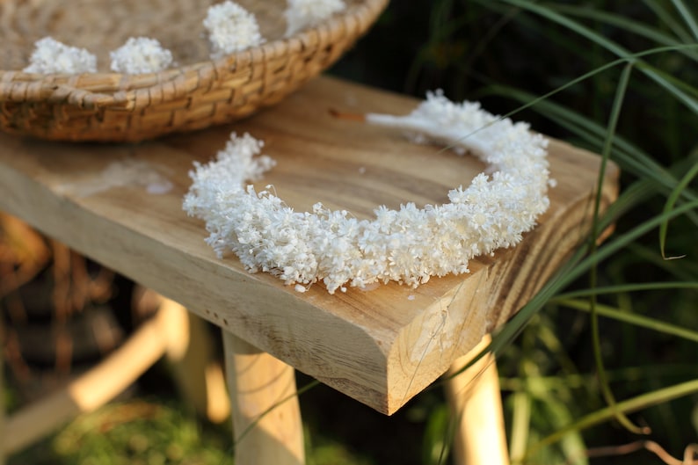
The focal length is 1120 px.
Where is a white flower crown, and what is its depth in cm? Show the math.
Position in the image: (391, 229)
Edges: (209, 232), (549, 182)
Span in the image = sqrt((549 - 209)**2 + (232 - 182)**2) = 344 px
True span ~ 17.0 cm
Distance = focal length * true span / span in the image = 1120 * 17.0 / 344 = 55.3 cm
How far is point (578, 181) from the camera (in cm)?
63.6
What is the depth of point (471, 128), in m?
0.642
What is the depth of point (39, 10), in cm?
73.0
